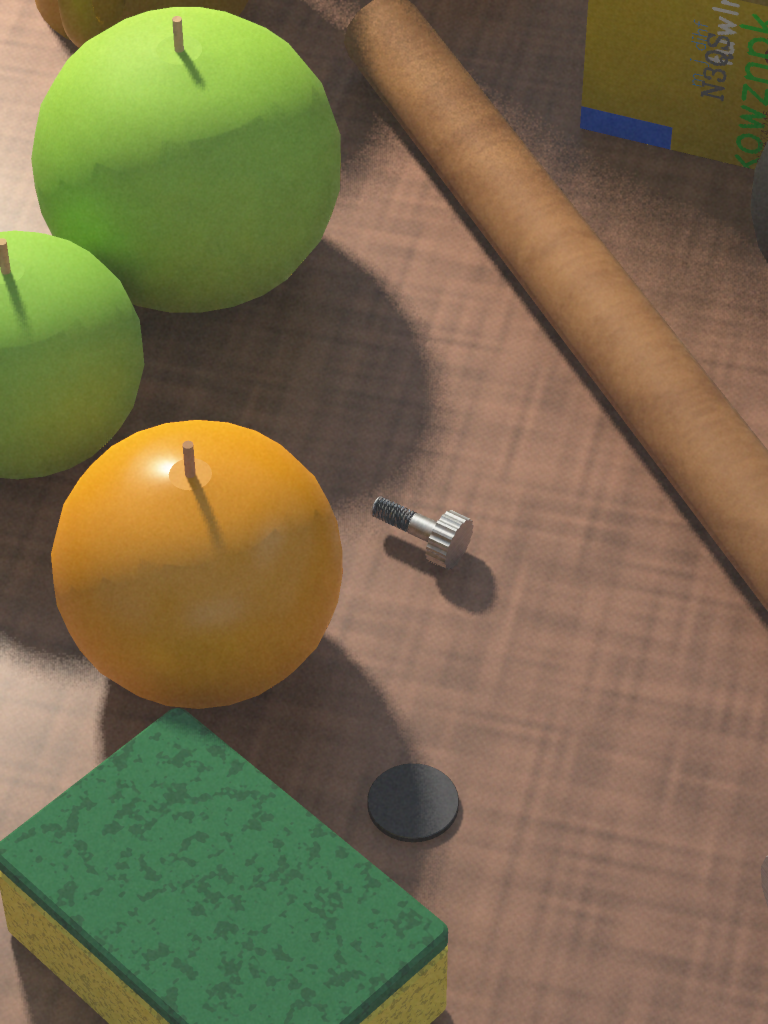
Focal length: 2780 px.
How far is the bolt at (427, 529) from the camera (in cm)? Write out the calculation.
Actual span ~ 2.7 cm
Endpoints: (373, 504), (466, 547)
Span in pixels = sqrt((466 - 373)**2 + (547 - 504)**2) = 102 px
Distance from the camera = focal length * actual span / span in pixels = 2780 * 2.7 / 102 = 73.6 cm
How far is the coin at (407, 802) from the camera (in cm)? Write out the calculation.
Actual span ~ 2.2 cm
Endpoints: (367, 802), (458, 802)
Span in pixels = 458 - 367 = 91 px
Distance from the camera = focal length * actual span / span in pixels = 2780 * 2.2 / 91 = 67.2 cm
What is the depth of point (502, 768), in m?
0.674
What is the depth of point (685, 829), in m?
0.663
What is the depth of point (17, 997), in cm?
63.3
